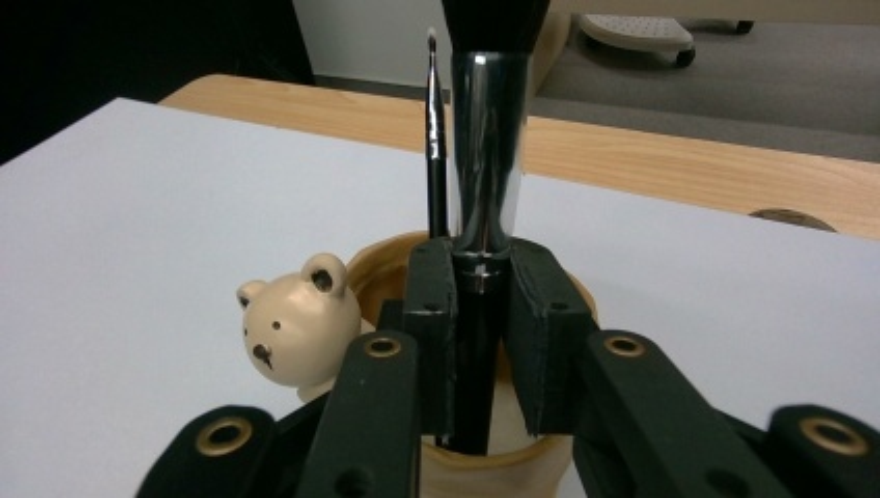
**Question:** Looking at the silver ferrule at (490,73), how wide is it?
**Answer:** 1.3 centimetres

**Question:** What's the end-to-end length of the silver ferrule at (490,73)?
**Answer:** 4.5 centimetres

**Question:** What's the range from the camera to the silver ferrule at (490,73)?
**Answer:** 7.8 centimetres

